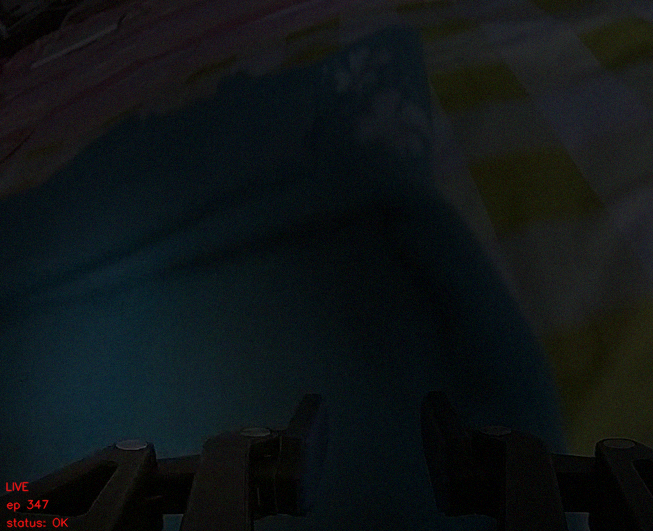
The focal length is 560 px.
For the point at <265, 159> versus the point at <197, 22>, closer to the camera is the point at <265, 159>.
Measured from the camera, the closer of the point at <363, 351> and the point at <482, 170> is the point at <363, 351>.
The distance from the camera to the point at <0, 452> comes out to 10 inches.
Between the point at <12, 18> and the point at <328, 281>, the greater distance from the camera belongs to the point at <12, 18>.
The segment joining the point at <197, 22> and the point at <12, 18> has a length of 41 inches.
